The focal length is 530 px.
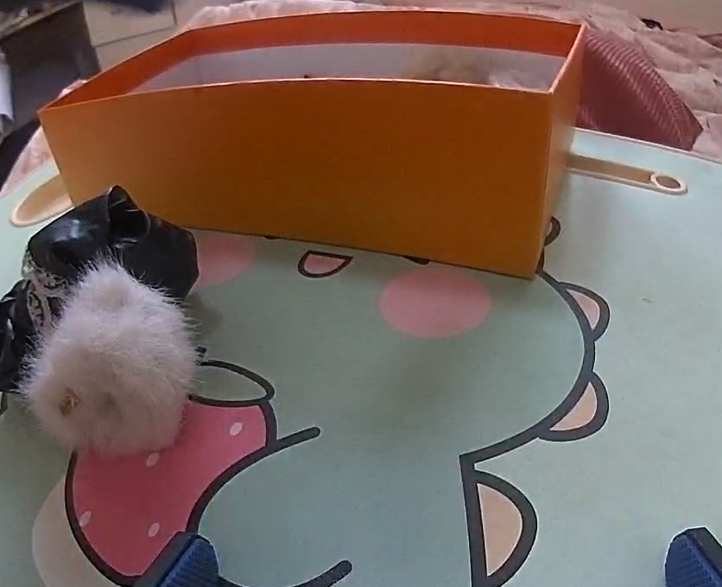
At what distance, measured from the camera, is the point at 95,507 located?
12.9 cm

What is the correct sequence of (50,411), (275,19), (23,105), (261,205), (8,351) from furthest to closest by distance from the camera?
(23,105), (275,19), (261,205), (8,351), (50,411)

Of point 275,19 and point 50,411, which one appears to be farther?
point 275,19

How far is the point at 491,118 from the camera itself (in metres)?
0.15

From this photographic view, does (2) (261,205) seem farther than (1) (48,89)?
No

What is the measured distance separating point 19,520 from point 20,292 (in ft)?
0.24

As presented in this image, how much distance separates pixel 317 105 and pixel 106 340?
103 mm

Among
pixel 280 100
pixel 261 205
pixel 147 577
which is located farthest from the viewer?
pixel 261 205

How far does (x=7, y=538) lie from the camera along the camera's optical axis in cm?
12.3

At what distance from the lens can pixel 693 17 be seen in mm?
1015

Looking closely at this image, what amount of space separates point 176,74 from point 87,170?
9.8cm

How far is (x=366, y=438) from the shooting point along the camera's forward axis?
13.6 centimetres

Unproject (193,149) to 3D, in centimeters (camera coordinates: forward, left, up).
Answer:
(21.0, 7.1, 6.1)

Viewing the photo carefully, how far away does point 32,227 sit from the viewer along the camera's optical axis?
0.28 meters

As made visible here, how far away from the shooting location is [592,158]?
0.25 m

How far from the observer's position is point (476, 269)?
0.19 metres

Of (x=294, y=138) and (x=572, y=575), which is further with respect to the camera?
(x=294, y=138)

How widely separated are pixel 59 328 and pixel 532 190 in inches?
5.55

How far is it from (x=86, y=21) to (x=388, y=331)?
1.68 meters

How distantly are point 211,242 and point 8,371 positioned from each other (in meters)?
0.10

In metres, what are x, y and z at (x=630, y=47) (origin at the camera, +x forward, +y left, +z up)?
(0.331, -0.188, 0.192)

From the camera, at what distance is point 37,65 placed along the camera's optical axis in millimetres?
1529

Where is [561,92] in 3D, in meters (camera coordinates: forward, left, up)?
(0.153, -0.061, 0.066)
